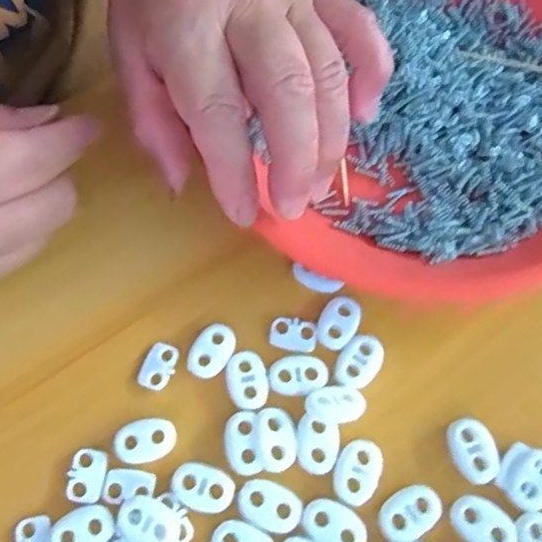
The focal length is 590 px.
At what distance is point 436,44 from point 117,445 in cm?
23.4

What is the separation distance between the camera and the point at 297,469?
22.1 cm

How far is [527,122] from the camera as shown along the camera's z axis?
0.272 m

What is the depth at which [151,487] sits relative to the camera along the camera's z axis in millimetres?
218

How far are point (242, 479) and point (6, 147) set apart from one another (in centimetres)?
14.6

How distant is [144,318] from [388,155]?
132mm

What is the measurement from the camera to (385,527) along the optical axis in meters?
0.214

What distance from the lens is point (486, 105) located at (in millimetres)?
277

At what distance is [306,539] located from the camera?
8.30 inches

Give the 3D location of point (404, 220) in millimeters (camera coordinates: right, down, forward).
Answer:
(57, -22, 258)

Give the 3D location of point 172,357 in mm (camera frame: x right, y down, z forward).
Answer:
(-40, 34, 236)

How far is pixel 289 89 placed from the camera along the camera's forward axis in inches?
7.49

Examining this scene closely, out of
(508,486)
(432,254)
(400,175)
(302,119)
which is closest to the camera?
(302,119)

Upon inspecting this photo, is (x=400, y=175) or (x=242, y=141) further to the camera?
(x=400, y=175)

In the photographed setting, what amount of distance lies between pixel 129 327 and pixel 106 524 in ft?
0.247

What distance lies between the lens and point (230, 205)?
21.5 centimetres

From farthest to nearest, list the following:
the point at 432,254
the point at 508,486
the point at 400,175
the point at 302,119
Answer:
1. the point at 400,175
2. the point at 432,254
3. the point at 508,486
4. the point at 302,119

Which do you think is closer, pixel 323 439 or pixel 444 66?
pixel 323 439

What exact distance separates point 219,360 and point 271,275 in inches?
1.67

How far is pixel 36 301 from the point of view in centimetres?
25.4

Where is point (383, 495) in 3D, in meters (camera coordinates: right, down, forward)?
(0.040, 0.080, 0.219)

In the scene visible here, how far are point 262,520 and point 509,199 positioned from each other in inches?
6.41

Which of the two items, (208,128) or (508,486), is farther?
(508,486)
